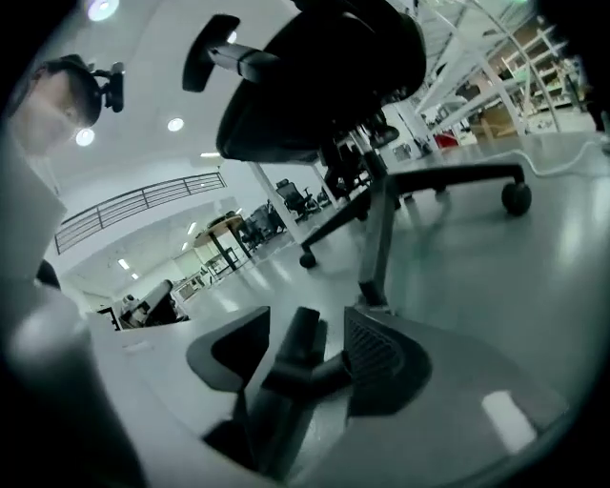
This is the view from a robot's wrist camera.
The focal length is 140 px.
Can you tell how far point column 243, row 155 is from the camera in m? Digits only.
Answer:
0.39
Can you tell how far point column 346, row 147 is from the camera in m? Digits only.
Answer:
1.56
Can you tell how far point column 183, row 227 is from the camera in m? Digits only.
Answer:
4.63
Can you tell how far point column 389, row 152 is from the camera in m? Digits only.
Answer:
4.40
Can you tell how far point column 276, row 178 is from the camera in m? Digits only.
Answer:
4.12
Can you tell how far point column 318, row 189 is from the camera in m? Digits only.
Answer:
3.81
